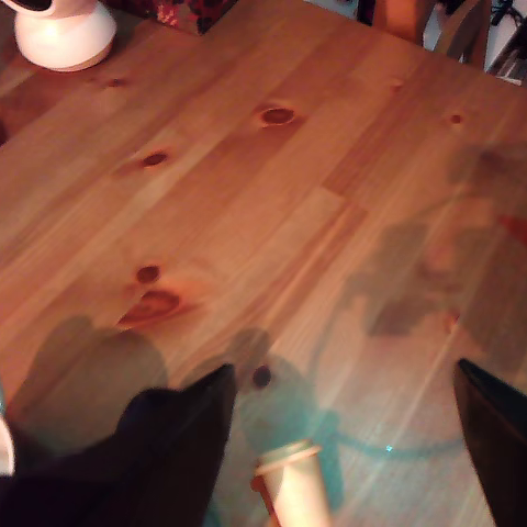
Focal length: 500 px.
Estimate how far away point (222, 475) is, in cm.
27.7
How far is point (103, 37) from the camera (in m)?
0.444
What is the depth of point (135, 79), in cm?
44.2
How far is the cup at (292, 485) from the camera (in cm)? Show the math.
True size ≈ 2.8 cm
Endpoints: (267, 489), (322, 482)
Size in pixels = sqrt((322 - 267)^2 + (489 - 482)^2) = 55 px
Distance from the camera = focal length * true size / size in pixels = 500 * 2.8 / 55 = 25.5 cm
